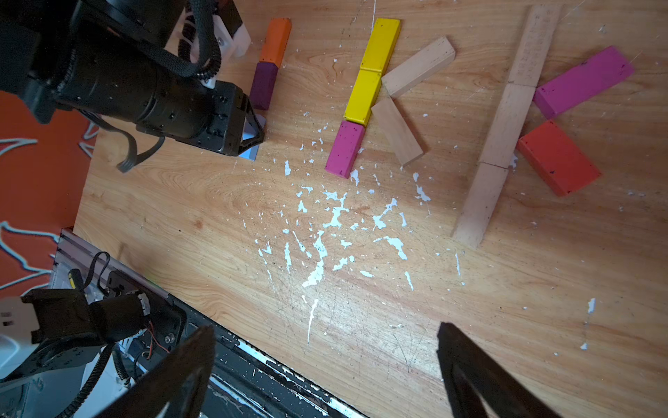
Which object is closer to the gripper's fingertips, the red block at (553, 154) or the orange block at (279, 28)? The red block.
Is a 22 cm forward movement of the gripper going to undershoot the magenta block at (548, 98) with the fingertips? Nope.
Seen from the wrist camera, is moving the yellow block at (386, 28) toward the magenta block at (548, 98) a move to the right or to the left? Right.
On the screen, which way vertically is the yellow block at (386, 28) from the red block at (553, 154)? Up or down? Up.
